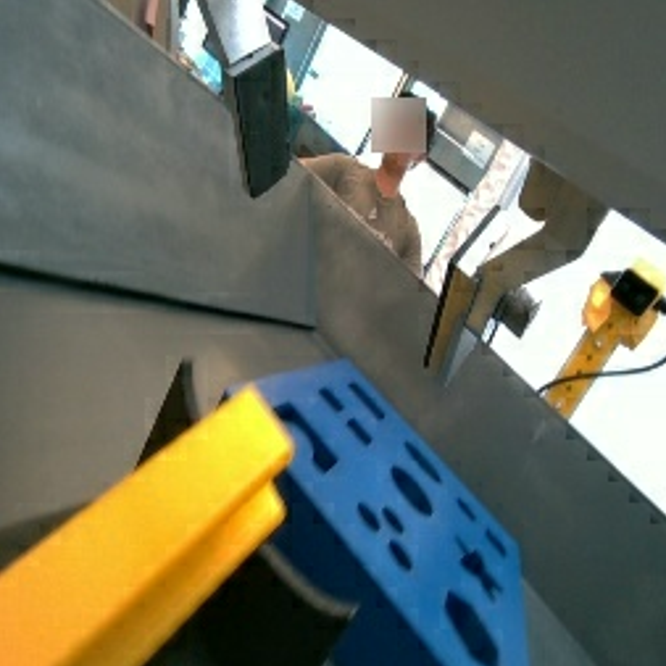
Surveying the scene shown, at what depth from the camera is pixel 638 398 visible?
2633 millimetres

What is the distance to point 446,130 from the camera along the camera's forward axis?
392.7 centimetres

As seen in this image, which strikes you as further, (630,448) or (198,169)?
(630,448)

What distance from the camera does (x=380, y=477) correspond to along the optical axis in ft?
1.039

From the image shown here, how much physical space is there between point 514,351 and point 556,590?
7.771ft

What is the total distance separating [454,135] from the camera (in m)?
3.892

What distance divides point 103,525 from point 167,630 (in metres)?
0.045

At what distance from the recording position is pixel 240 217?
0.515 m

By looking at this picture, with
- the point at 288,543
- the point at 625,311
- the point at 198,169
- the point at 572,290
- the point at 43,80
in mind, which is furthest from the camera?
the point at 572,290

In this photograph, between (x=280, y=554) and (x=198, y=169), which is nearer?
(x=280, y=554)

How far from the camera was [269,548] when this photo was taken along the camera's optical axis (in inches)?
7.01

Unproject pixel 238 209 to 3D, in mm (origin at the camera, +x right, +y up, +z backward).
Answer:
(-119, 116, -512)

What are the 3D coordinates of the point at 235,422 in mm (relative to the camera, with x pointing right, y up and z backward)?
(-36, -25, -152)

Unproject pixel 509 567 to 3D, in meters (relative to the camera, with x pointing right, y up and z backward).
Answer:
(0.153, -0.153, -0.357)

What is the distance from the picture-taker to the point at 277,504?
0.181 meters

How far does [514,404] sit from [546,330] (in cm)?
235.9

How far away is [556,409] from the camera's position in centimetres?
55.5

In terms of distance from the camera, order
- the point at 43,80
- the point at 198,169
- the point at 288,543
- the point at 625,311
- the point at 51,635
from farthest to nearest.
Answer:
1. the point at 625,311
2. the point at 198,169
3. the point at 43,80
4. the point at 288,543
5. the point at 51,635

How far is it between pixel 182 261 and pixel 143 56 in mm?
161

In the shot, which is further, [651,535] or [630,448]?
[630,448]

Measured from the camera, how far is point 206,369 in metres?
0.369

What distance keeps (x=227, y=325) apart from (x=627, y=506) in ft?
1.598

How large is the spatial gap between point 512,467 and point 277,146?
1.568 feet
